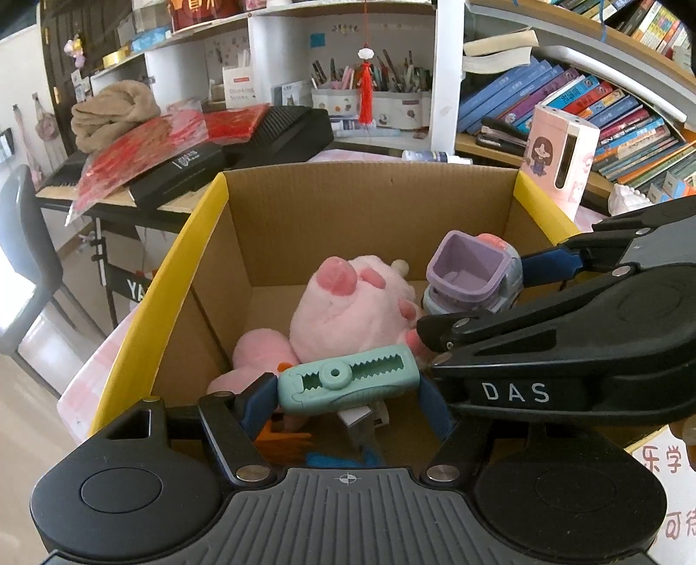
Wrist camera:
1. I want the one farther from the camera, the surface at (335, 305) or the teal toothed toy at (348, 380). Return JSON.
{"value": "surface at (335, 305)"}
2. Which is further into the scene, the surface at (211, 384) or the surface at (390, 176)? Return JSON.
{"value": "surface at (390, 176)"}
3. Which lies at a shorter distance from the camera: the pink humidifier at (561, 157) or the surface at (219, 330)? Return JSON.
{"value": "surface at (219, 330)"}
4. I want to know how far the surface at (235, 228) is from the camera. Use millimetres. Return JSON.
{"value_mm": 249}
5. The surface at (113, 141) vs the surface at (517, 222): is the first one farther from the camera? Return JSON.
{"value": true}
